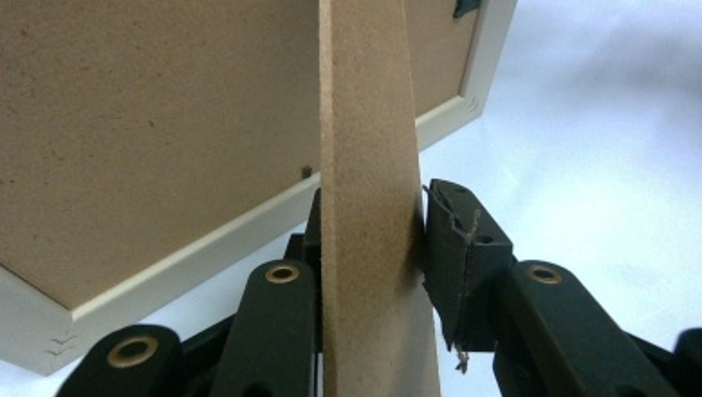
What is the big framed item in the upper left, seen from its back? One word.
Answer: Frame
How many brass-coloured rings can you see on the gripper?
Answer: There are three brass-coloured rings visible.
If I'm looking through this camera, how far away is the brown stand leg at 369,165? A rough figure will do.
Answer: 8 centimeters.
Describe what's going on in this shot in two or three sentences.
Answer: A black gripper has its jaws on either side of a flat brown fiberboard strip. Behind it is the back of a light-framed picture frame with a brown backing board, lying on a white surface. The right fingertip pad looks worn, with frayed bits hanging off it.
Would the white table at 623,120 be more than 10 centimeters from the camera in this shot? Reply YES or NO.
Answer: YES.
